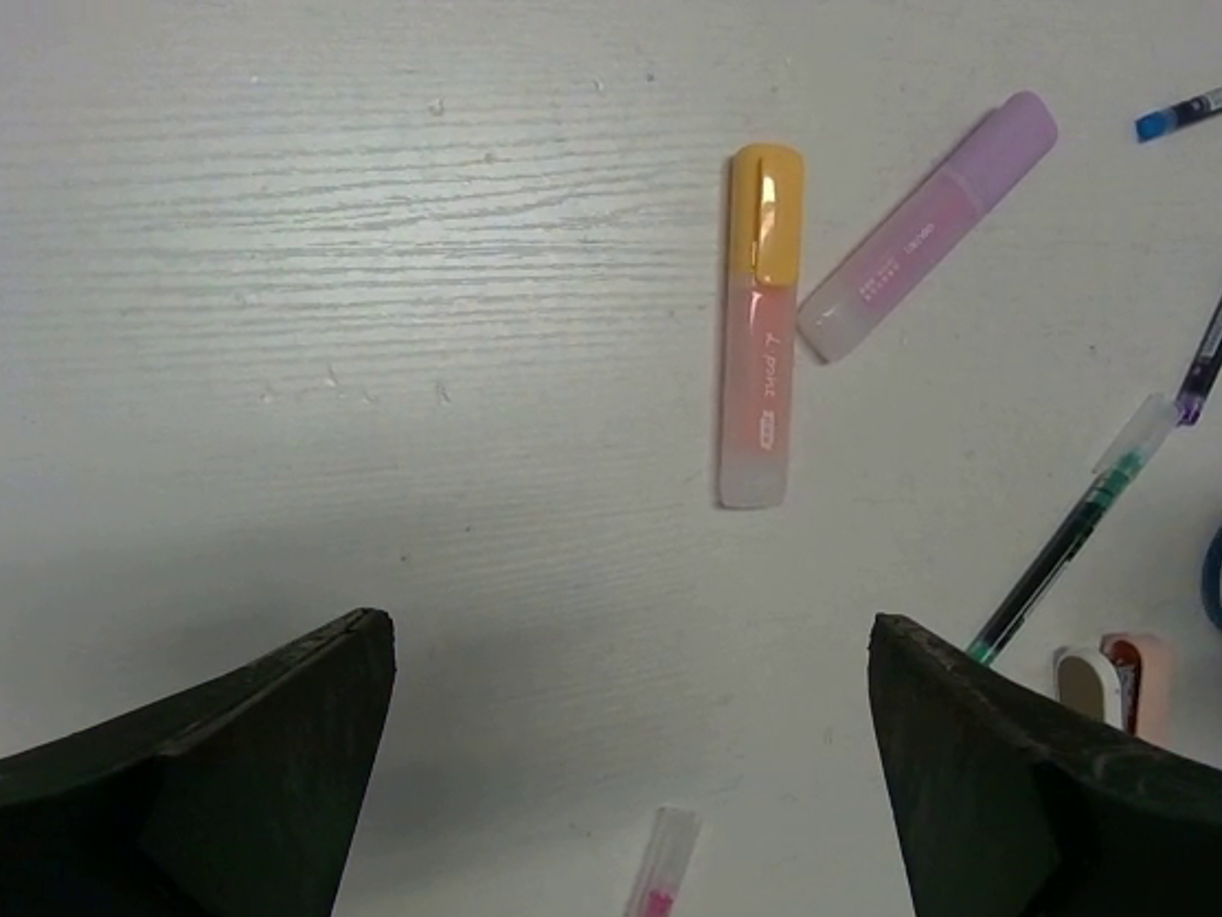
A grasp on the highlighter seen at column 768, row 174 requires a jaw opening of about 2 centimeters.
